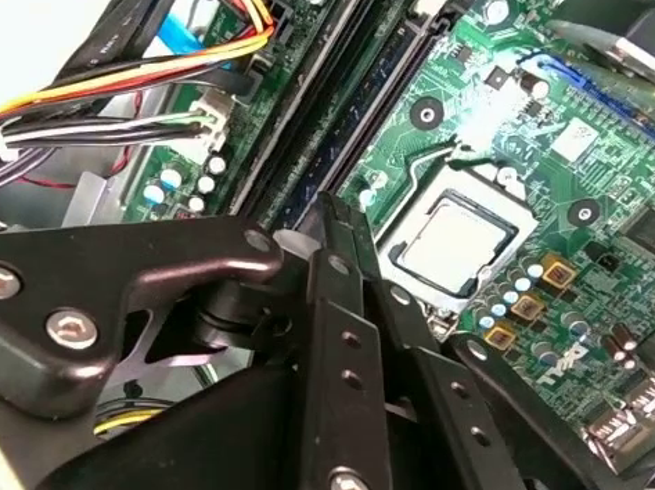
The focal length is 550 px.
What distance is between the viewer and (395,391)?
0.344 ft

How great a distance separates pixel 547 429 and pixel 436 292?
123mm

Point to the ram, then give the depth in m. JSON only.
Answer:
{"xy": [357, 108], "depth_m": 0.189}

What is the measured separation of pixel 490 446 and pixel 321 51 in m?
0.13

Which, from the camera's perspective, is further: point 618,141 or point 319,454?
point 618,141

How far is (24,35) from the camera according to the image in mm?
201

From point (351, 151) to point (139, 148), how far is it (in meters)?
0.08

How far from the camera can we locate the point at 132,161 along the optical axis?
0.699ft

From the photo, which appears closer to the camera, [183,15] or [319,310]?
[319,310]

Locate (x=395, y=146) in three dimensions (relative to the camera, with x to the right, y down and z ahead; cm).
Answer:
(2.5, -3.6, 20.5)

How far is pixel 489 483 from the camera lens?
7.6 cm

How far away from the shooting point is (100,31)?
132 mm

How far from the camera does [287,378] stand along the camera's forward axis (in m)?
0.09

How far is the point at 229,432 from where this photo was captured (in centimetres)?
7.3

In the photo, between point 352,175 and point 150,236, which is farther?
point 352,175

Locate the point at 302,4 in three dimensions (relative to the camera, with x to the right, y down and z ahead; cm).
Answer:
(-0.8, -7.8, 18.0)

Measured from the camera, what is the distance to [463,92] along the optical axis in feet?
0.64
